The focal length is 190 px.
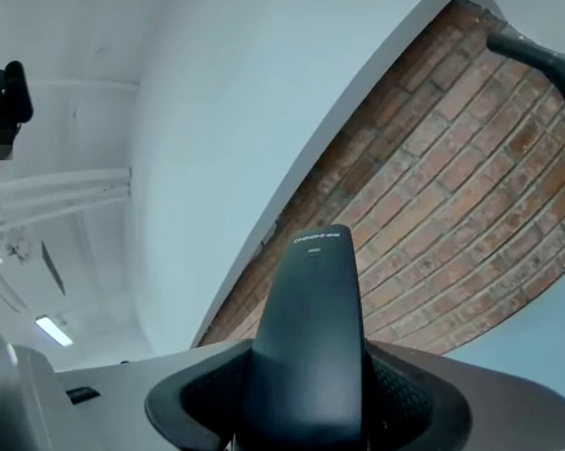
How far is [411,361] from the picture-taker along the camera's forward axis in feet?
0.181

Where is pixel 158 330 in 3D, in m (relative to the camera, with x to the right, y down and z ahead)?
(-1.423, 1.139, 1.880)

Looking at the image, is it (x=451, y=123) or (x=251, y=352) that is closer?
(x=251, y=352)

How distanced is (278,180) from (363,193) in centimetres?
22.3

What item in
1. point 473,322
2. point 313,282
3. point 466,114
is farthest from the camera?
point 473,322

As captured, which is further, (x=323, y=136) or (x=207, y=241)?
(x=207, y=241)

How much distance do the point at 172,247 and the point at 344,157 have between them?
959 mm

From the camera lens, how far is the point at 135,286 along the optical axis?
2175mm

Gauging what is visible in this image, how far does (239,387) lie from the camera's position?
76 mm

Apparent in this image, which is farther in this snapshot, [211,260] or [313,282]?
[211,260]

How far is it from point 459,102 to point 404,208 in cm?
28.8

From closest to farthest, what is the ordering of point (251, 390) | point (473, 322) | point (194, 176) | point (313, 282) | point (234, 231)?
point (251, 390) < point (313, 282) < point (473, 322) < point (234, 231) < point (194, 176)

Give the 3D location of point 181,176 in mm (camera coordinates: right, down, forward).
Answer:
(-434, -213, 807)

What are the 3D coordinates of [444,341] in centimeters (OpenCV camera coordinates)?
(44.3, 32.2, 38.3)

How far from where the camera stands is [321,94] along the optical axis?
37.5cm

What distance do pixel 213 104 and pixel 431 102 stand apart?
63.3 centimetres

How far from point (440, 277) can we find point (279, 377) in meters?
0.503

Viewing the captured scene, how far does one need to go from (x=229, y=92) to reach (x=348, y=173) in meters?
0.437

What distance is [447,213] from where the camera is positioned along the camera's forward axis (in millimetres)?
361

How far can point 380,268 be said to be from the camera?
48.3 centimetres

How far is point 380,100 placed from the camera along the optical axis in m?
0.411

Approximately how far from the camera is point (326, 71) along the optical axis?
35.7 cm

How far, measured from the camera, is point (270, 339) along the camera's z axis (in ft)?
0.293
